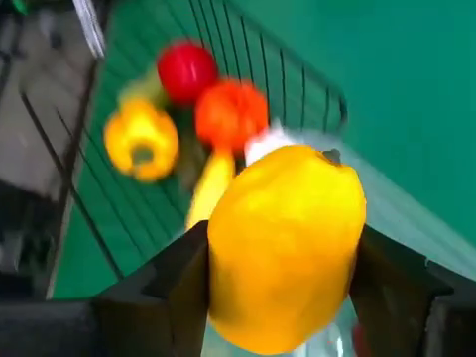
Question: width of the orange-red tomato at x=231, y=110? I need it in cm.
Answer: Approximately 8 centimeters.

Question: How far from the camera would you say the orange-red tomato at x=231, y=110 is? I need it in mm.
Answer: Approximately 344 millimeters.

